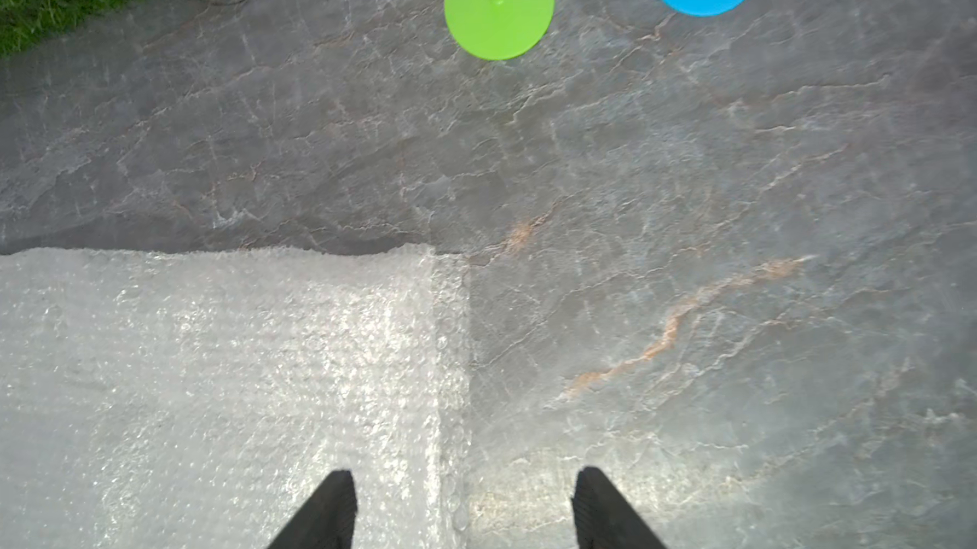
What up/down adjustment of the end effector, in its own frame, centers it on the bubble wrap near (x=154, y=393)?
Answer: Down 8.7 cm.
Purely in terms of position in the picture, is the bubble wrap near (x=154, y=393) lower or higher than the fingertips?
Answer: Higher.
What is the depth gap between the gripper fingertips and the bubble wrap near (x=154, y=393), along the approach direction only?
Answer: ~12.8 cm.
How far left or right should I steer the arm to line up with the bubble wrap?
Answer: Left 20.4 cm.
